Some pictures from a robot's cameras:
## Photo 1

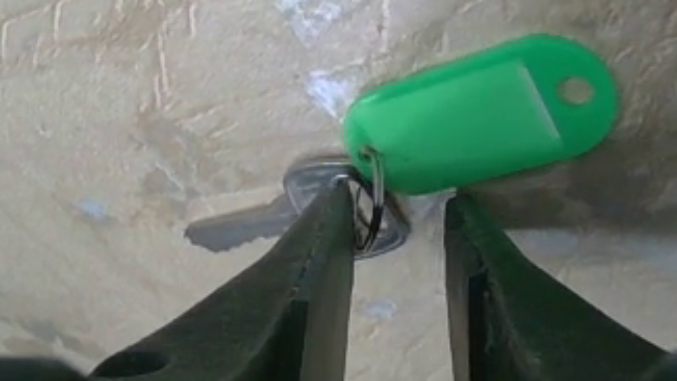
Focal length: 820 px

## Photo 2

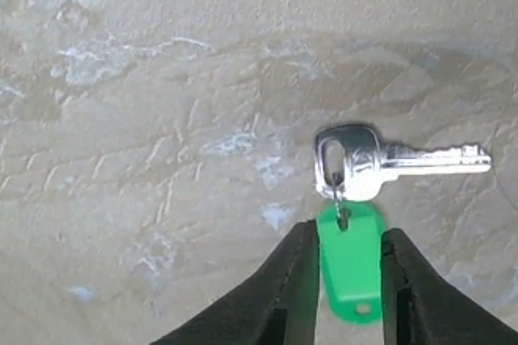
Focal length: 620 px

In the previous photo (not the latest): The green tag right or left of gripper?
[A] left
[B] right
[B] right
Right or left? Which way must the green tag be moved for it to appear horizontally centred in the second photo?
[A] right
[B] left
[B] left
